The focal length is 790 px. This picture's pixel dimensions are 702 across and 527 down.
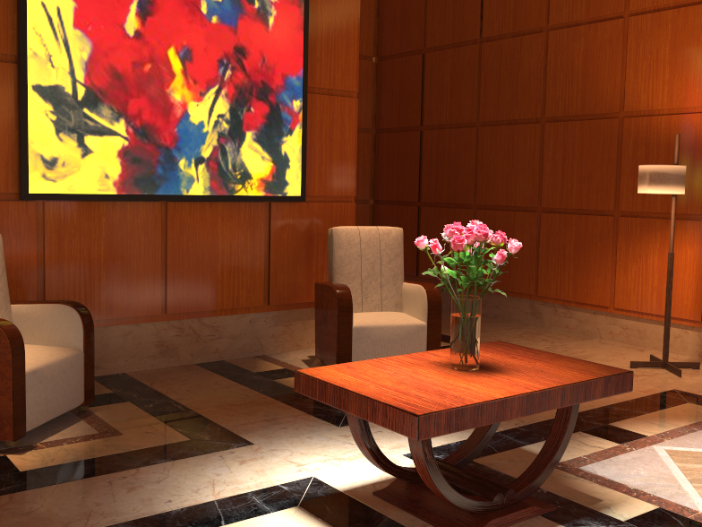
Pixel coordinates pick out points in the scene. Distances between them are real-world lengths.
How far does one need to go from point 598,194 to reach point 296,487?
433cm

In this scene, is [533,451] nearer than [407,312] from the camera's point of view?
Yes

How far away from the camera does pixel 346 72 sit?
599 cm

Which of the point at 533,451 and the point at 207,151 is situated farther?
the point at 207,151

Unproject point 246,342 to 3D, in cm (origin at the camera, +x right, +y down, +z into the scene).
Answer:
(-75, 57, 573)

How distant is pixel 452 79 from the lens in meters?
7.97

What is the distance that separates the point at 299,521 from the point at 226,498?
1.19ft

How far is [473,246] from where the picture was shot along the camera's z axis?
3.15 m

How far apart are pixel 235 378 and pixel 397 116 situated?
4452 mm

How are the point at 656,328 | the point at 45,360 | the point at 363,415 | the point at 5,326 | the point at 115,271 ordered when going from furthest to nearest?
1. the point at 656,328
2. the point at 115,271
3. the point at 45,360
4. the point at 5,326
5. the point at 363,415

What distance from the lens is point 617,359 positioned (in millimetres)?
5970

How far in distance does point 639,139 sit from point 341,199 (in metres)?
2.43

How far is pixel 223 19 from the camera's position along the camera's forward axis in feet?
17.3

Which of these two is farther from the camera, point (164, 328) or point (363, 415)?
point (164, 328)

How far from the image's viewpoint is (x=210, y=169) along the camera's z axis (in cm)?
532

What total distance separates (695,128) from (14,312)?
16.0 feet

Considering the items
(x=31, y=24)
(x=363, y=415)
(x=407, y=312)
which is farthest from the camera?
(x=407, y=312)

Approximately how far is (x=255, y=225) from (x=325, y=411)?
1.73m

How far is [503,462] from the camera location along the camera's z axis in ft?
12.1

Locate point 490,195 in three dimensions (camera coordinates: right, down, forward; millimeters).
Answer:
(1337, -651, 7642)

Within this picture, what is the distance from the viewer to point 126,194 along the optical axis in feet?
16.3

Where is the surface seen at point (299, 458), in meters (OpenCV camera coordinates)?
(-0.24, 0.90, 3.67)

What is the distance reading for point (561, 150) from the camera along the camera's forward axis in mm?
6950
